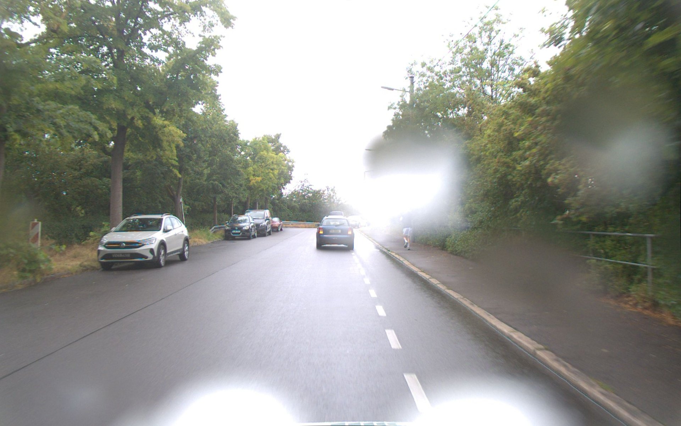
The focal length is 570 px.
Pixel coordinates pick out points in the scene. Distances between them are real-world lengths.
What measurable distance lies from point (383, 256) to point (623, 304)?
13.0 metres

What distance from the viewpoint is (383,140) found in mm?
34917

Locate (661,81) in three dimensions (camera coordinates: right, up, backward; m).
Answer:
(2.42, 0.93, -4.39)

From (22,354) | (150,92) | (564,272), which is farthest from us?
(150,92)

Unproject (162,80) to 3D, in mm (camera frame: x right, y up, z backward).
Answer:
(-7074, 4738, -22101)

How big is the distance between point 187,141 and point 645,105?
26470mm

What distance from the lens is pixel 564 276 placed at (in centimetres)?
1145

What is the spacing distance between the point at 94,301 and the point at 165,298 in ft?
3.95

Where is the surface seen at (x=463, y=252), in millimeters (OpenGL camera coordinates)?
(3954, -1400, -19356)

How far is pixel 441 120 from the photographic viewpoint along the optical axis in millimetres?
31789

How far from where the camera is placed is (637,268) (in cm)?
970

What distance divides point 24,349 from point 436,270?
37.4ft

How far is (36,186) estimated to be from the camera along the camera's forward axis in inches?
873

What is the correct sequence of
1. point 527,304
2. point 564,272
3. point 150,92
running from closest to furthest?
point 527,304
point 564,272
point 150,92

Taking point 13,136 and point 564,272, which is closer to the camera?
point 564,272

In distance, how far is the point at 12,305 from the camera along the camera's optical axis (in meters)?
9.95

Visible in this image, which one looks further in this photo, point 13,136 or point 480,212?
point 480,212

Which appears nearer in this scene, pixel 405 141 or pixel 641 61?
pixel 641 61

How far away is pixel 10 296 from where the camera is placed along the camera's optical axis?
1158 cm

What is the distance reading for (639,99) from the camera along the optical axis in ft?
14.1

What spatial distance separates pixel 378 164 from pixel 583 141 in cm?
3696

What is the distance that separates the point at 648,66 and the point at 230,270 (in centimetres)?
1257

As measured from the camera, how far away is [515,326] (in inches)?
303
